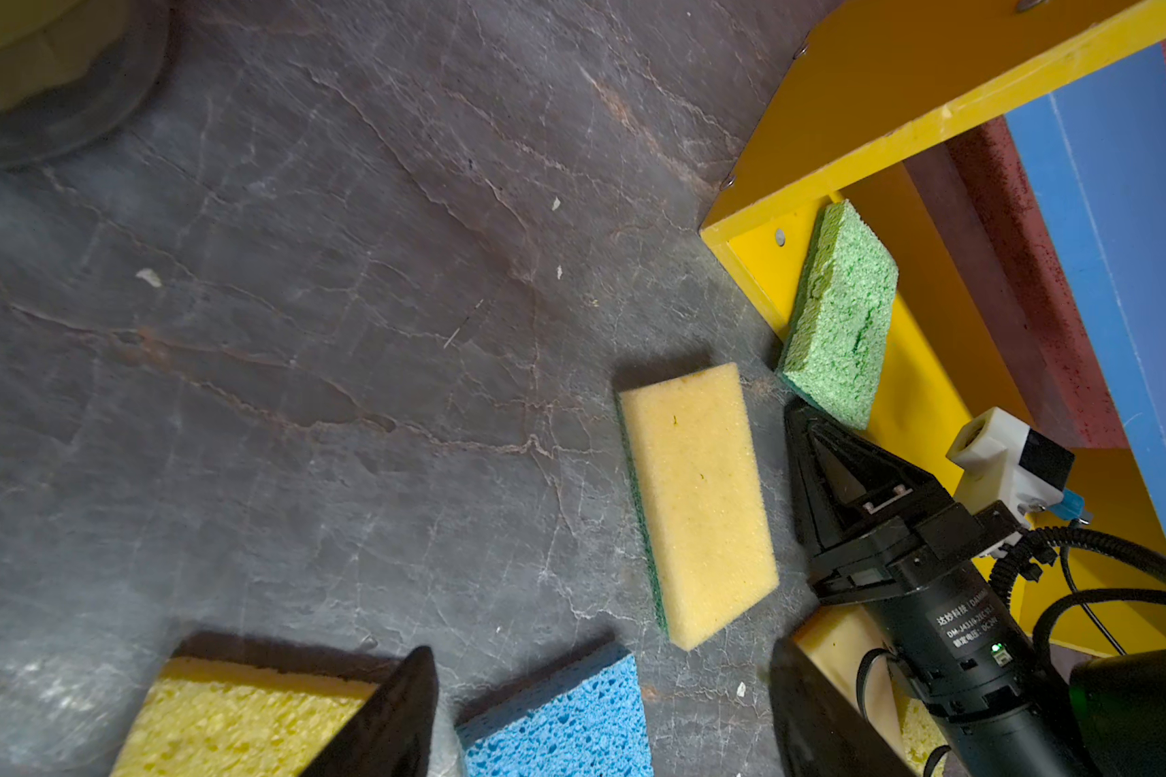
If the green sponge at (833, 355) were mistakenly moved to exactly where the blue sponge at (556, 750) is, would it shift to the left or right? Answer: left
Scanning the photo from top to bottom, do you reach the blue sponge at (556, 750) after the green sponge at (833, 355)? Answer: yes
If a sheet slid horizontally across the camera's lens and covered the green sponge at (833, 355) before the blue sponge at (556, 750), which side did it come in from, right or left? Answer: right
